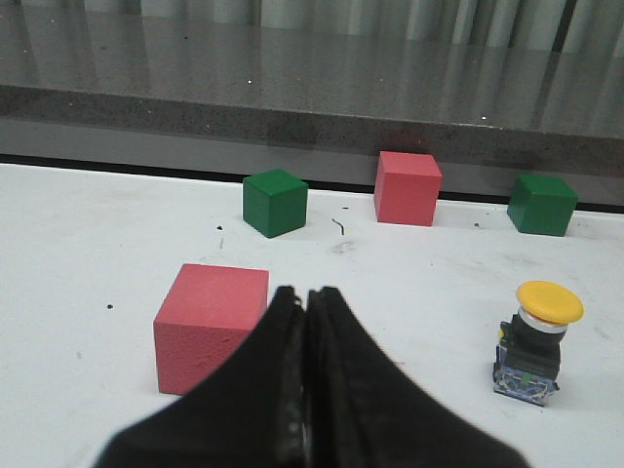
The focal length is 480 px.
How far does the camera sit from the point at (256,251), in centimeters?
I'd say 45.3 cm.

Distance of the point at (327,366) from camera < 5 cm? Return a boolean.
false

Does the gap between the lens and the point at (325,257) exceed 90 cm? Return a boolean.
false

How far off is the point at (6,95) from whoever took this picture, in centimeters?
It's roughly 54.8 cm from the lens.

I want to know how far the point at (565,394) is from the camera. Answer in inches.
Roughly 12.8 in.

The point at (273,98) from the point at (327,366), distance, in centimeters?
It's about 51.8 cm.

